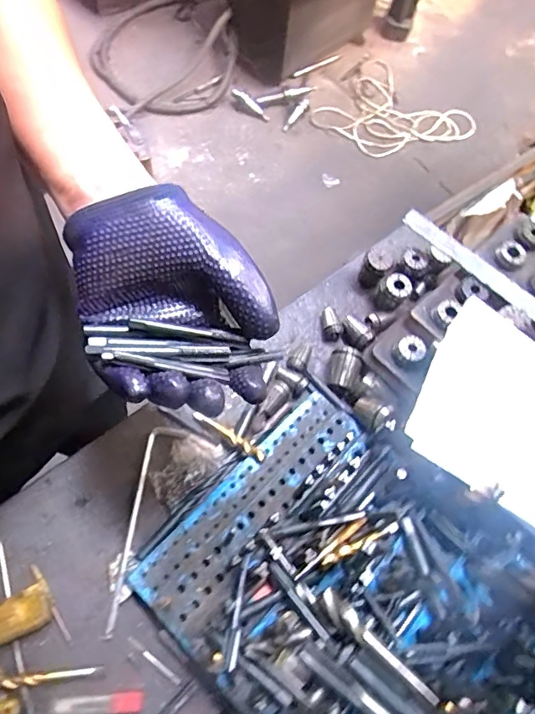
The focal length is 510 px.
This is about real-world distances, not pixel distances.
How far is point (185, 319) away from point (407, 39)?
2258 millimetres

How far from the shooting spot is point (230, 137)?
172.8 cm

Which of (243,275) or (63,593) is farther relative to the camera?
(63,593)

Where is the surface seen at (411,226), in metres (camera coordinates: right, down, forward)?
(0.154, -0.140, 0.545)

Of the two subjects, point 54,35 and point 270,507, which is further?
point 270,507

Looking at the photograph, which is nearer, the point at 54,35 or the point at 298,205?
the point at 54,35

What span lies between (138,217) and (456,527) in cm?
33.4

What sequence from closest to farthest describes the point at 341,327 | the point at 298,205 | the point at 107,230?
1. the point at 107,230
2. the point at 341,327
3. the point at 298,205

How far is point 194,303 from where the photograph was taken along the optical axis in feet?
1.10

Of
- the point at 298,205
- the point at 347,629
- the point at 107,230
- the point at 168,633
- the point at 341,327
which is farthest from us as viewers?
the point at 298,205

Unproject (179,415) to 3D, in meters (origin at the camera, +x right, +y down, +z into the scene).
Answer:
(-0.084, 0.055, 0.482)

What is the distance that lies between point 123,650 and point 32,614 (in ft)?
0.24

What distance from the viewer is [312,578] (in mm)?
392

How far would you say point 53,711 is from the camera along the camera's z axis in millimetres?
370

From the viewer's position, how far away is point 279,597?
0.39 metres

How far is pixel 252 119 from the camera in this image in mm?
1709

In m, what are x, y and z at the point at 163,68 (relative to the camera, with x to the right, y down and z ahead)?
(-0.379, -1.049, 1.855)

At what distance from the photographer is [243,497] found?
44.0cm

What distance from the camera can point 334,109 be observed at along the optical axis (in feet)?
6.14

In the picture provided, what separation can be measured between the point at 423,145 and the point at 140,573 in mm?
1837

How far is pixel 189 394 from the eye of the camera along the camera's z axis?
29.4cm

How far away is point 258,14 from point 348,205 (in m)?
0.67

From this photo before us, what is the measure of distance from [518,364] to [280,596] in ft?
1.00
